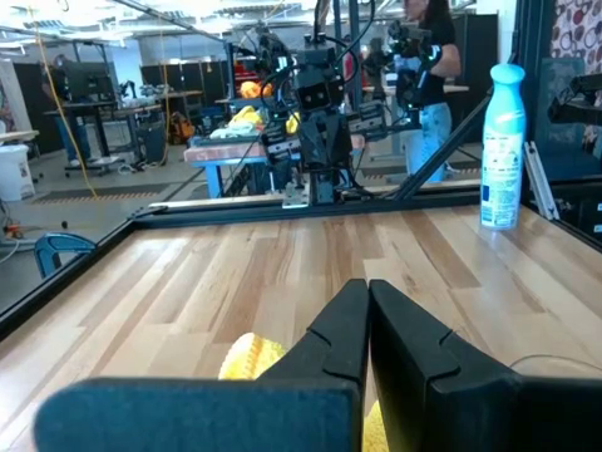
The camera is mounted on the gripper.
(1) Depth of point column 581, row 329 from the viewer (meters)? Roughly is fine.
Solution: Roughly 0.37 m.
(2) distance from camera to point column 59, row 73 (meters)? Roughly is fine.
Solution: Estimated at 4.54 m.
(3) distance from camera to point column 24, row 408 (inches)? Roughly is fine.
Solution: It's 14 in away.
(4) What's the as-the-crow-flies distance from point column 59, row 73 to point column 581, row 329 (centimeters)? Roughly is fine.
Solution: approx 533 cm
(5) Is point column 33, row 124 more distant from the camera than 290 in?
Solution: No.
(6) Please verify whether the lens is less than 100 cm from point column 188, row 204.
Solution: Yes.
